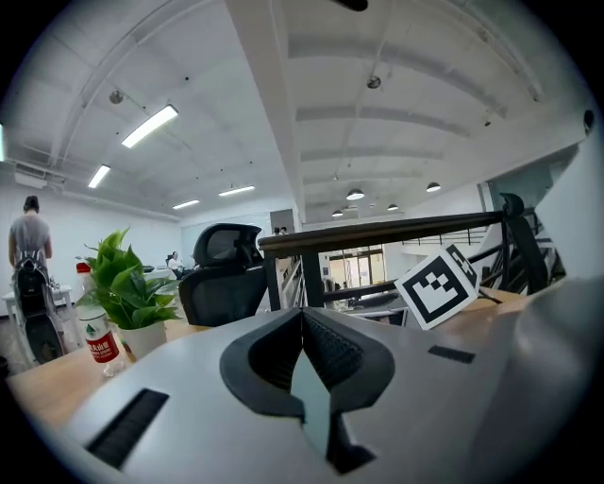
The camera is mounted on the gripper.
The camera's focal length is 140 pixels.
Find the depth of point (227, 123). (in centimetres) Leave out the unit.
243.4
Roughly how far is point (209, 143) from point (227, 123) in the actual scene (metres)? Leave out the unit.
0.847
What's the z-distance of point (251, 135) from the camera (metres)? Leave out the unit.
3.005
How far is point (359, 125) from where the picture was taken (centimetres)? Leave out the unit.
289.2
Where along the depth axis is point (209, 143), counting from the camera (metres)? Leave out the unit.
2.855
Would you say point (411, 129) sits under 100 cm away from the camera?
no
